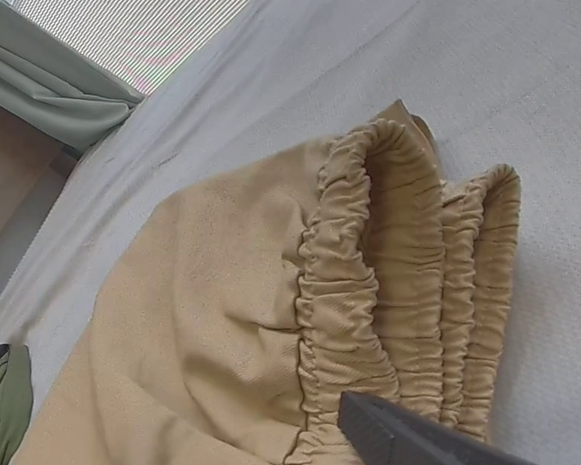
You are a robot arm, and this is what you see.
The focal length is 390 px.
1. So which is further, the spot at pixel (367, 1) or the spot at pixel (192, 380)?
spot at pixel (367, 1)
2. Which would the camera see as farther away: the spot at pixel (485, 73) or the spot at pixel (109, 26)?
spot at pixel (109, 26)
3. Work out how far the spot at pixel (175, 73) is from the camera's viewpoint. I need it in meters. A rough figure will do. Digits only.
0.94
4. Please identify which of the spot at pixel (145, 174) and the spot at pixel (34, 403) is nearest the camera.
spot at pixel (34, 403)
5. how far the spot at pixel (192, 380) from the spot at pixel (485, 73)
I need it in meters. A rough figure will do. Digits only.
0.19
